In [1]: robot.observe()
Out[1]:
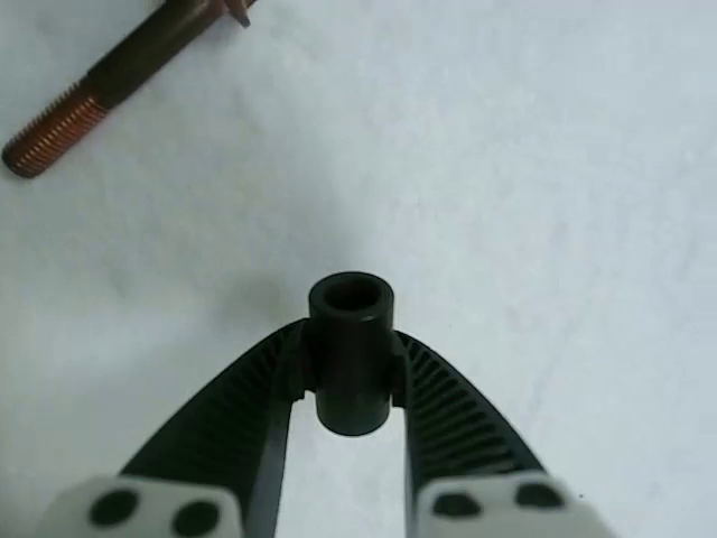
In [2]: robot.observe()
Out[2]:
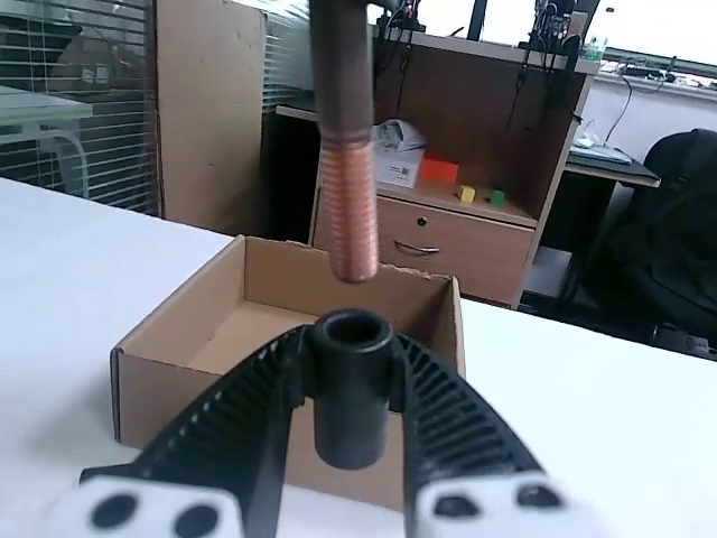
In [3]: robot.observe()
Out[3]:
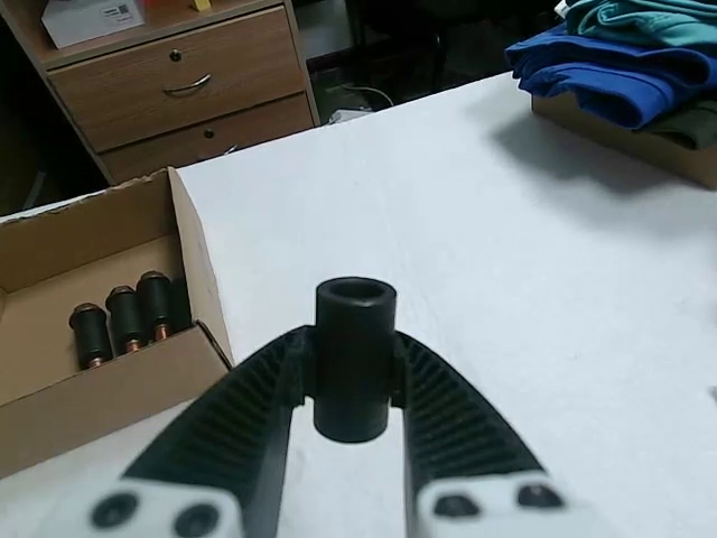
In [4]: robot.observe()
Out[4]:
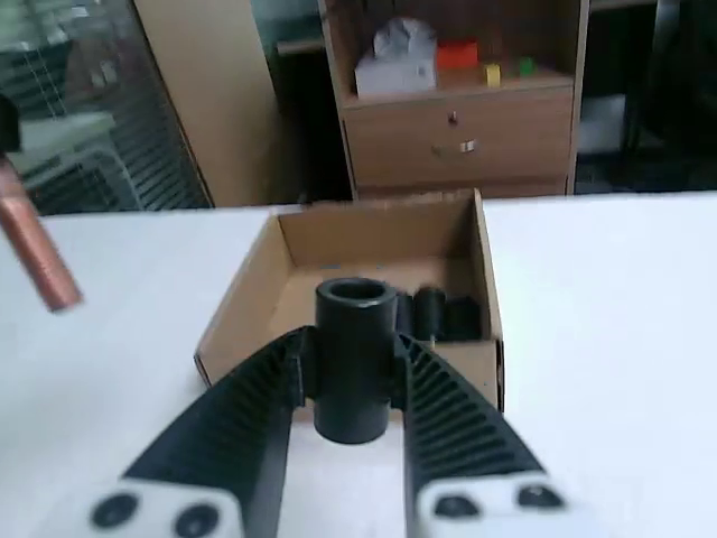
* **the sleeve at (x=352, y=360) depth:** 123 mm
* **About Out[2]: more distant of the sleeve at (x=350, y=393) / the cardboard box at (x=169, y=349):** The cardboard box
